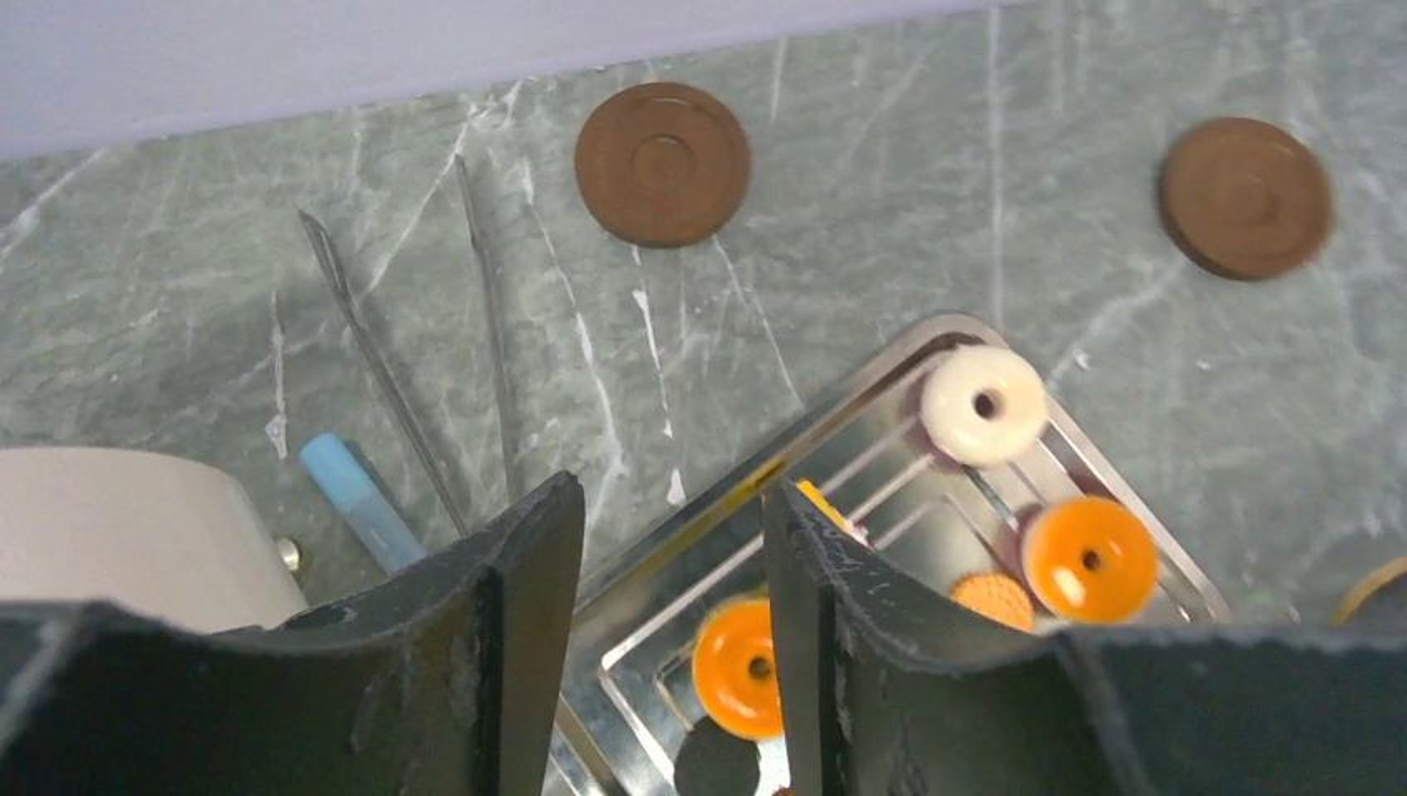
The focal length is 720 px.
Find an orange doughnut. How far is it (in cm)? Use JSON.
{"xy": [735, 662], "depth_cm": 37.1}
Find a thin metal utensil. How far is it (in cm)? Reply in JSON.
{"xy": [319, 239], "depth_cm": 44.0}
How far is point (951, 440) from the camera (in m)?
0.40
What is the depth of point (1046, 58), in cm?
48.3
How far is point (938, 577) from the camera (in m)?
0.41
